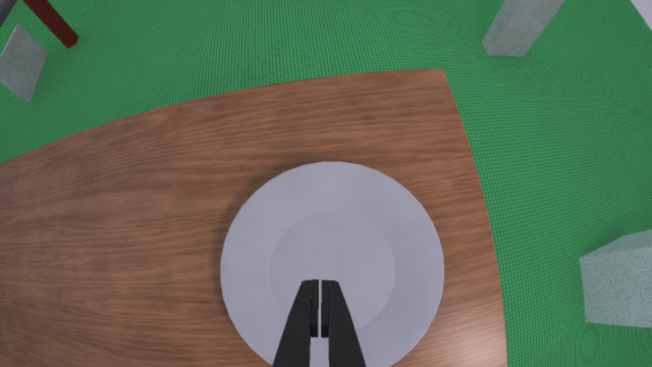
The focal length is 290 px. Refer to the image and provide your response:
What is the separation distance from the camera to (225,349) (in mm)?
265

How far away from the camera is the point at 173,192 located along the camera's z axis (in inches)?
12.36

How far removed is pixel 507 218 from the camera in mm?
1149

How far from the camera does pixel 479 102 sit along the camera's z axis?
131.5 cm

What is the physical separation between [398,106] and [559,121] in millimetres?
1589

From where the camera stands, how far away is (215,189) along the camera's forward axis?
1.031ft

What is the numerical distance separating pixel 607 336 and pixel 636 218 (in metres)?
0.77

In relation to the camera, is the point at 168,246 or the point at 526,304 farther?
the point at 526,304

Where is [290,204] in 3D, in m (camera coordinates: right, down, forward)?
(-0.036, 0.021, 0.298)

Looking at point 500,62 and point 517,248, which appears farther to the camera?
point 500,62

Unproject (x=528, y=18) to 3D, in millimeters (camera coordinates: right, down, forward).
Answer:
(1036, -843, 1095)

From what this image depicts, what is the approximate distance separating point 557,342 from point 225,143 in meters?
1.61

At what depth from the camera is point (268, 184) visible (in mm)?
294

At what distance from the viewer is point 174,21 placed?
1527 millimetres

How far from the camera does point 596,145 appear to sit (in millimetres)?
1249

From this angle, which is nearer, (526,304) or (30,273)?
(30,273)

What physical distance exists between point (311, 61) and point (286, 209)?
4.139 feet
